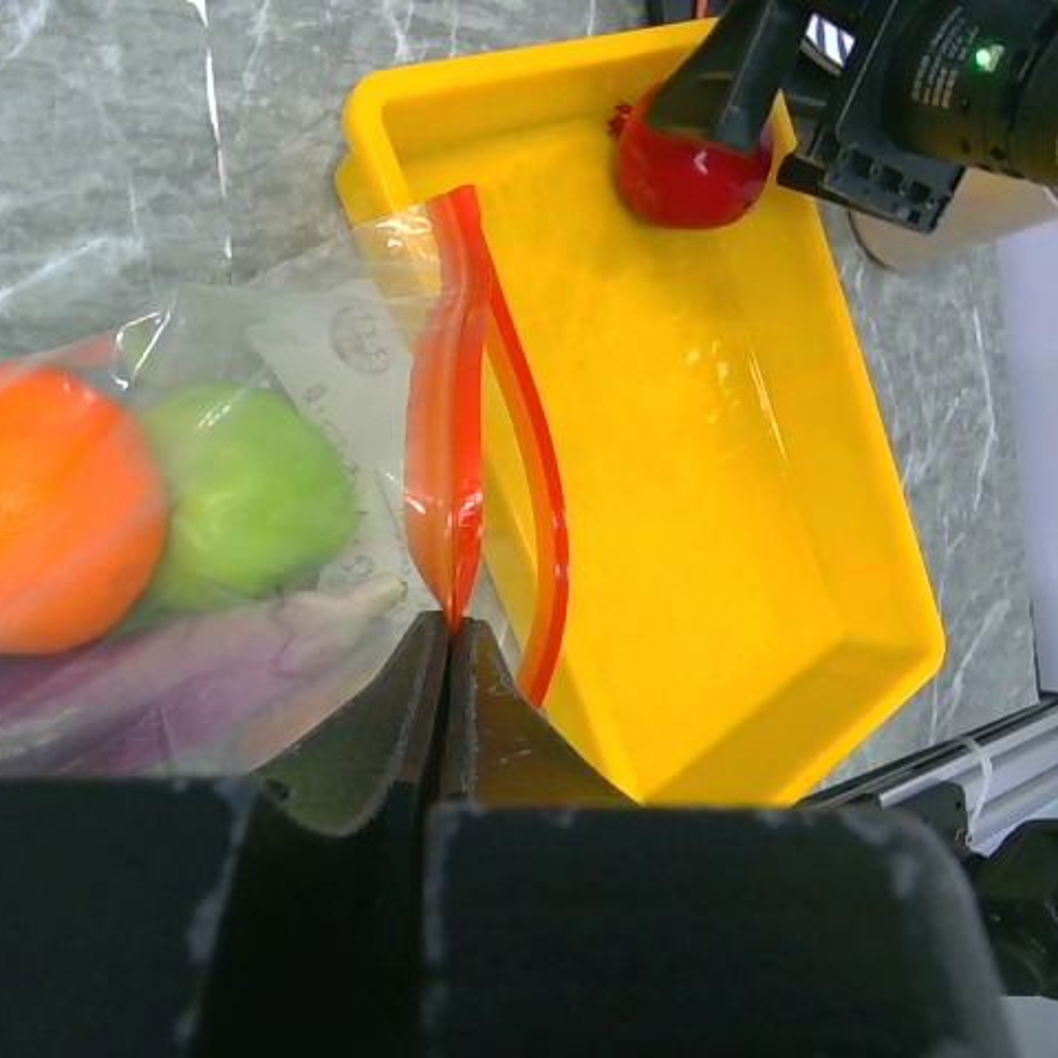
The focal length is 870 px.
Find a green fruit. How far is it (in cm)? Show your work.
Position in the image: (258, 483)
Opposite edges: (246, 390), (251, 599)
Size in pixels = sqrt((251 - 246)^2 + (599 - 390)^2) = 209 px
Physical size: about 6.4 cm
Depth = focal length * physical size / size in pixels = 870 * 6.4 / 209 = 26.6 cm
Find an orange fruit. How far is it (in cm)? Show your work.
Position in the image: (18, 501)
Opposite edges: (16, 364), (16, 653)
Size in pixels = 653 - 364 = 289 px
Physical size: about 8.0 cm
Depth = focal length * physical size / size in pixels = 870 * 8.0 / 289 = 24.1 cm
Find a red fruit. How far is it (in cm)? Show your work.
Position in the image: (679, 181)
Opposite edges: (618, 142), (761, 193)
Size in pixels = sqrt((761 - 618)^2 + (193 - 142)^2) = 152 px
Physical size: about 7.5 cm
Depth = focal length * physical size / size in pixels = 870 * 7.5 / 152 = 42.9 cm
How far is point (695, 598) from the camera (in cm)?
48.0
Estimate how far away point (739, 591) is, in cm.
49.8
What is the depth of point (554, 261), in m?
0.44
